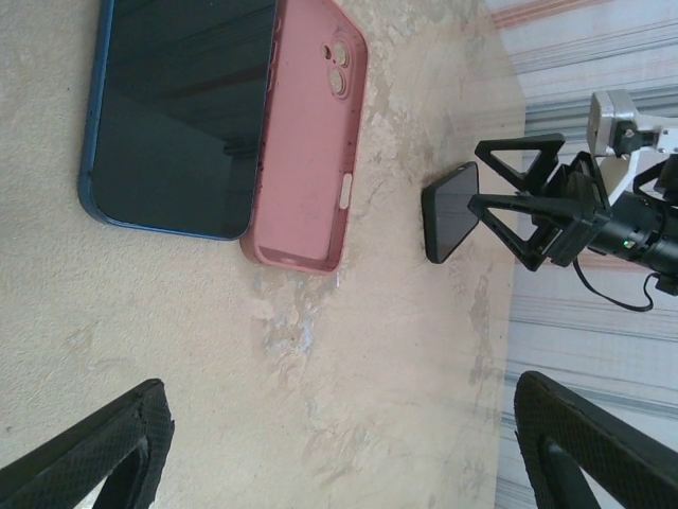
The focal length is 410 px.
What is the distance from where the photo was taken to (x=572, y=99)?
706 millimetres

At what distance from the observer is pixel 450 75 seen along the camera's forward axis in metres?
0.414

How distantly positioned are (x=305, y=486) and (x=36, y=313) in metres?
0.185

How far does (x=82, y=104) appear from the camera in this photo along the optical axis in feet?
0.437

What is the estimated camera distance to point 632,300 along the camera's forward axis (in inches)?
26.32

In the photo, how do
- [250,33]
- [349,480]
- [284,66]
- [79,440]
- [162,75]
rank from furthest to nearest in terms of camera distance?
[349,480] > [284,66] > [250,33] > [162,75] > [79,440]

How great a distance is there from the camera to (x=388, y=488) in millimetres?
339

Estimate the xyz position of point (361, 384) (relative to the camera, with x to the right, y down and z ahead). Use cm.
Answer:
(1.9, 9.4, 29.3)

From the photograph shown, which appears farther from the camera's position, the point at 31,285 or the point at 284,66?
the point at 284,66

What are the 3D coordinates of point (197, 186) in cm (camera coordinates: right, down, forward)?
(-5.4, -2.6, 16.4)

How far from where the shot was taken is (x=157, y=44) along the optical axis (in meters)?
0.146

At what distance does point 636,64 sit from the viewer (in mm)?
595

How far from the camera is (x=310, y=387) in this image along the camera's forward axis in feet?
0.800

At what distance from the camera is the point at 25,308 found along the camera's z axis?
0.123 meters

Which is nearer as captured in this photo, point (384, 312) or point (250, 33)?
point (250, 33)

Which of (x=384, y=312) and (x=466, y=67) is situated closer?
(x=384, y=312)

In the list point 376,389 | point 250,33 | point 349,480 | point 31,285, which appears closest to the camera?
point 31,285

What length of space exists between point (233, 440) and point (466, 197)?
0.342 metres

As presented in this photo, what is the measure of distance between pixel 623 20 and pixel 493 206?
0.384 meters

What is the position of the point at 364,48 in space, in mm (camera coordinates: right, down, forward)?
(19, -128, 259)

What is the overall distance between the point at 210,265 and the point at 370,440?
203 mm

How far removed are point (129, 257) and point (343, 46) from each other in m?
0.186

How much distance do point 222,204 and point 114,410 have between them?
11.2 cm
